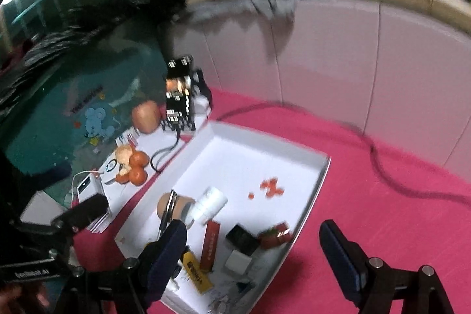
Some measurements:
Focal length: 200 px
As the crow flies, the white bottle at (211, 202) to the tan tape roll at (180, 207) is 4.8 centimetres.
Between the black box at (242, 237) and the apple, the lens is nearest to the black box.
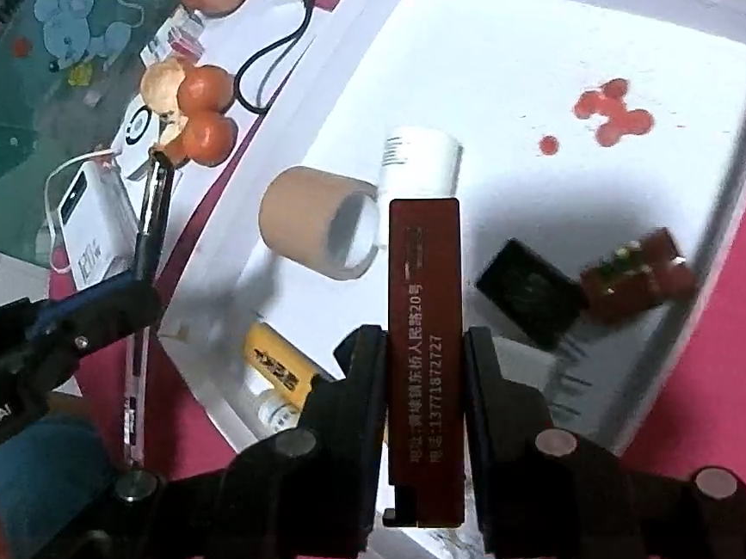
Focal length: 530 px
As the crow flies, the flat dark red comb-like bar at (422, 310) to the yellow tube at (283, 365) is 19.5 centimetres.
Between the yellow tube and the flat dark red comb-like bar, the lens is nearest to the flat dark red comb-like bar.
